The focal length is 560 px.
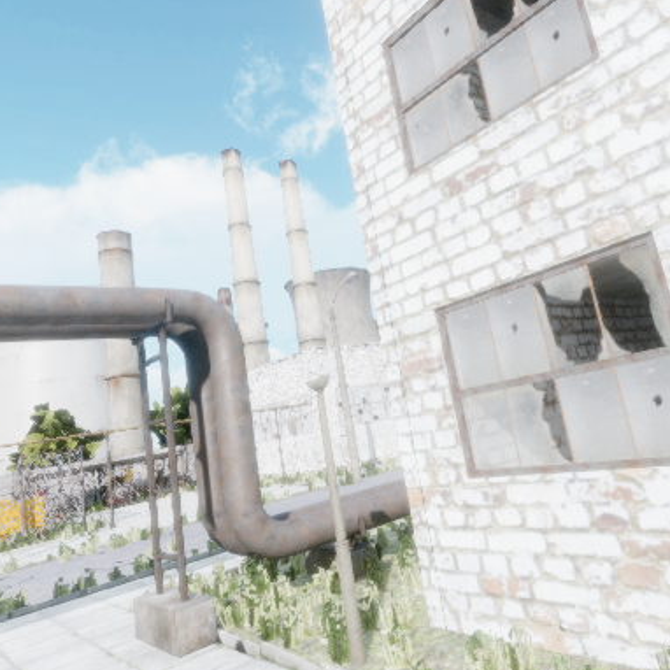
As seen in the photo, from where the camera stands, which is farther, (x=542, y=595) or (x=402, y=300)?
(x=402, y=300)

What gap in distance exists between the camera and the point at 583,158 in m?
5.40

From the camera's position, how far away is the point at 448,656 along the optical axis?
21.2 feet

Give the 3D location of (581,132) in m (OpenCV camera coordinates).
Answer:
(2.56, -2.10, 5.40)

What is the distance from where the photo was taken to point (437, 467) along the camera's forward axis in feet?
23.7

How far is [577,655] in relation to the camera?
576cm

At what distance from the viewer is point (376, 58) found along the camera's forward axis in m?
7.90

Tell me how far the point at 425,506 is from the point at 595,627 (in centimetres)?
241

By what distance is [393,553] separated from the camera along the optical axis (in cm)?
1186

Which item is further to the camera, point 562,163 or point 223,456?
point 223,456

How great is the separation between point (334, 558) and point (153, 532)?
3217 millimetres

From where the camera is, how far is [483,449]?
8321 millimetres

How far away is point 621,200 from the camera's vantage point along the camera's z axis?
5.11 meters

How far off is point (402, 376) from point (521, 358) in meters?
2.86

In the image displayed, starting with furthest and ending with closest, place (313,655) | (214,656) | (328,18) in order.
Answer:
(328,18) → (214,656) → (313,655)

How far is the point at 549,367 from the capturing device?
9842mm

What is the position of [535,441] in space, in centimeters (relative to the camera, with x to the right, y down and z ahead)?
(335, 172, 911)

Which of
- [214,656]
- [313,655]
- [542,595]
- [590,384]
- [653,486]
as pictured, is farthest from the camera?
[590,384]

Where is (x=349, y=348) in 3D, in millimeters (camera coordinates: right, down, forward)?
(1221, 736, 37882)

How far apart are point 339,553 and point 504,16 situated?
11.3 metres

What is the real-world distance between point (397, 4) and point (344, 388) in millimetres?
23515

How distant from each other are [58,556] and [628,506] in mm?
19933

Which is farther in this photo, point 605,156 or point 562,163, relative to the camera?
point 562,163
